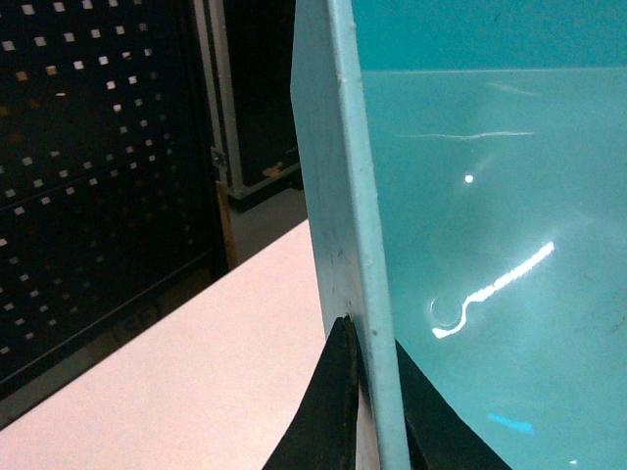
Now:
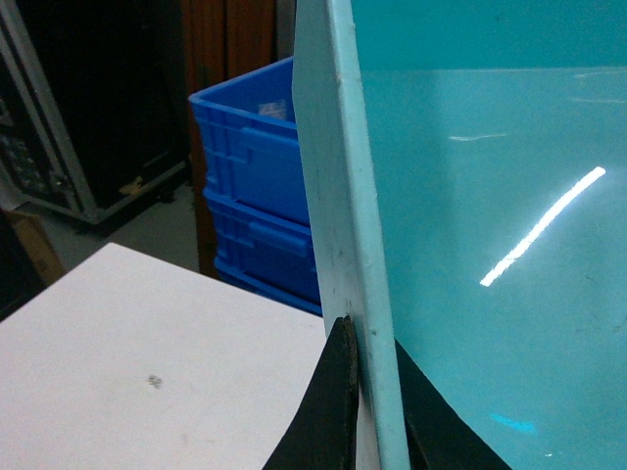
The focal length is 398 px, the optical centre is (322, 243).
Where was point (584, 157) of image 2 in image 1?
out of view
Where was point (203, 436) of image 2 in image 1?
hidden
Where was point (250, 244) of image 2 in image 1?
hidden
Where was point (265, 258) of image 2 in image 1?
hidden
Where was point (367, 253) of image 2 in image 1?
moved
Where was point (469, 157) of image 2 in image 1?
out of view
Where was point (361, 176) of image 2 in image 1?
moved
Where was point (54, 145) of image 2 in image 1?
[222, 124]
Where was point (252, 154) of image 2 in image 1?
hidden
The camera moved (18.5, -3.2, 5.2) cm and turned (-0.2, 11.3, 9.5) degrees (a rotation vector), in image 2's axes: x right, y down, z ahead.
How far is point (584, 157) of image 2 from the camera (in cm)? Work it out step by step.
Same point in image 1: out of view, so can't triangulate
Estimated depth ≈ 19.1 cm
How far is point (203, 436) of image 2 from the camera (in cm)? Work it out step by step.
Same point in image 1: hidden, so can't triangulate
Estimated depth ≈ 41.7 cm
